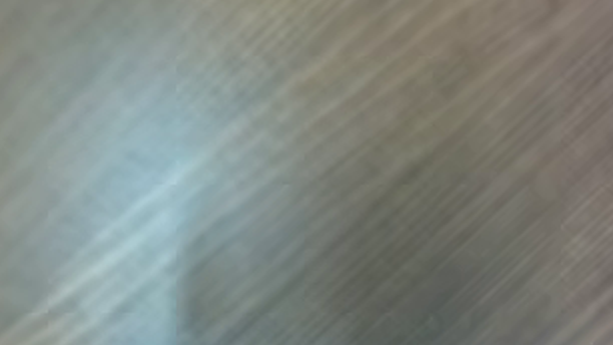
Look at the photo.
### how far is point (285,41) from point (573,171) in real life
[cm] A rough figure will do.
Going straight from point (573,171) to point (285,41) covers 14 cm.

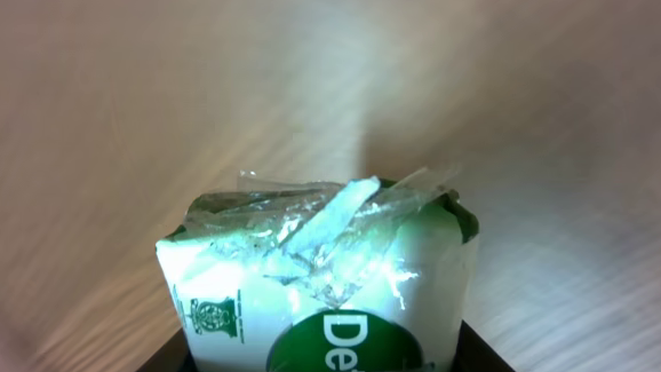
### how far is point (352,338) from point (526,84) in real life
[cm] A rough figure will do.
Going straight from point (526,84) to point (352,338) covers 14 cm.

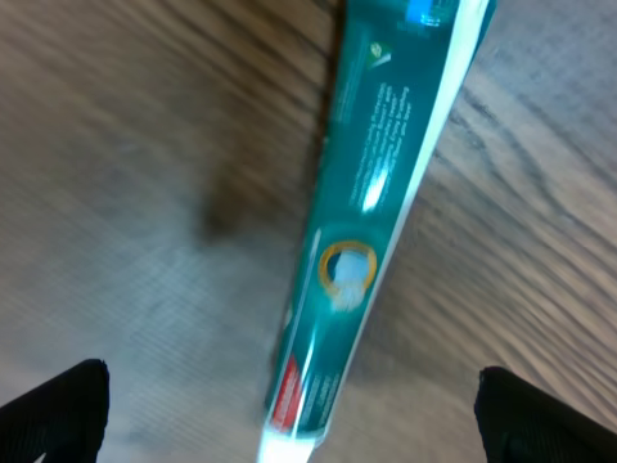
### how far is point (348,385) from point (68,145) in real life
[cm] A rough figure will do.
Going straight from point (68,145) to point (348,385) covers 11 cm.

